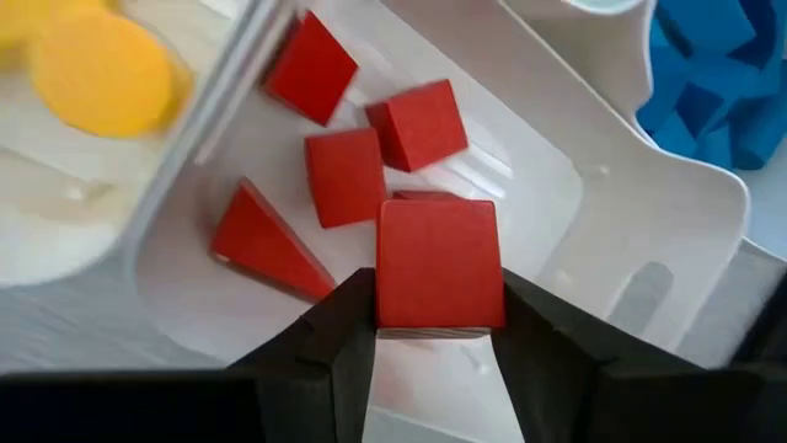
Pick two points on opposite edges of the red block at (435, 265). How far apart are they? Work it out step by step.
Physical size ≈ 2.9 cm
Opposite edges: (375, 265), (499, 265)
Size in pixels = 499 − 375 = 124 px
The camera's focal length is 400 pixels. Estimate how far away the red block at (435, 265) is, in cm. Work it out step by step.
Distance from the camera = focal length × physical size ÷ size in pixels = 400 × 2.9 ÷ 124 = 9.4 cm
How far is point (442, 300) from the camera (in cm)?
9.1
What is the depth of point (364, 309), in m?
0.084
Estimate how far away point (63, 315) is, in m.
0.165
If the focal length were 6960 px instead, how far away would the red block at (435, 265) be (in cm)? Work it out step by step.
Distance from the camera = focal length × physical size ÷ size in pixels = 6960 × 2.9 ÷ 124 = 162.8 cm
